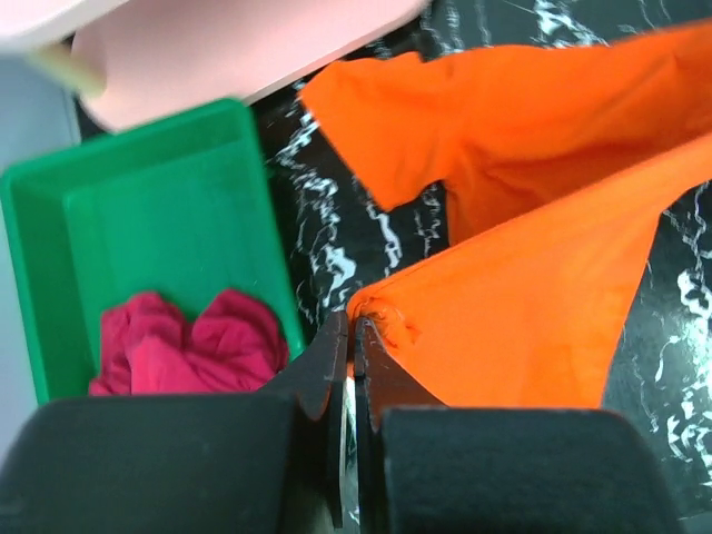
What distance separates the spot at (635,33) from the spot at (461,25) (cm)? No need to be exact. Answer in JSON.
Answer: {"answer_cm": 16}
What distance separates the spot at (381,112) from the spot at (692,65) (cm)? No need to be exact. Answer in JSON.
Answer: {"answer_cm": 27}
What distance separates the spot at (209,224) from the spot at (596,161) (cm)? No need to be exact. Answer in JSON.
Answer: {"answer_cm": 37}
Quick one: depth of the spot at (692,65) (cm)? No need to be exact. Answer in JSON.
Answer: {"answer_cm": 37}
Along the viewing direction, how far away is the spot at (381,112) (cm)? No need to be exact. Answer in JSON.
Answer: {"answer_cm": 41}
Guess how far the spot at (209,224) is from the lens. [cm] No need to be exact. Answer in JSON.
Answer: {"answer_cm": 43}
